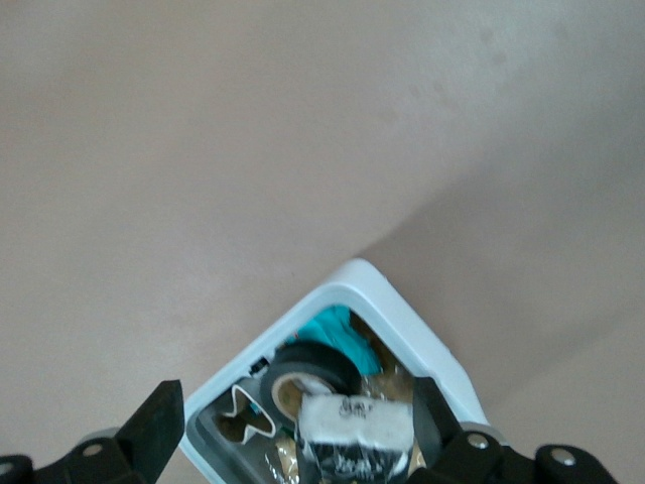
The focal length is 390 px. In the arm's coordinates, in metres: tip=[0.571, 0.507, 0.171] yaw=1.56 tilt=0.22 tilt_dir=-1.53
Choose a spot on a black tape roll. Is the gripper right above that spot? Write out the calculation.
Black tape roll: at (305, 367)
Where the gripper would land: (331, 329)
Offset right in the picture ≈ -0.011 m
Offset up in the picture ≈ -0.015 m
Picture right, in the arm's axes = (cos(yaw), sin(yaw)) = (cos(1.56), sin(1.56)) = (0.011, 1.000)
Picture up, in the arm's axes = (-sin(yaw), cos(yaw)) = (-1.000, 0.011)
Move = offset right · picture right + offset up · picture up = -0.011 · (0.011, 1.000) + (-0.015) · (-1.000, 0.011) = (0.015, -0.011) m
Goal = tip + move = (0.571, 0.507) + (0.015, -0.011) = (0.586, 0.496) m
Length of the move = √(0.015² + (-0.011)²) = 0.019 m
Lined up (within 0.02 m)? 0.019 < 0.02, so yes
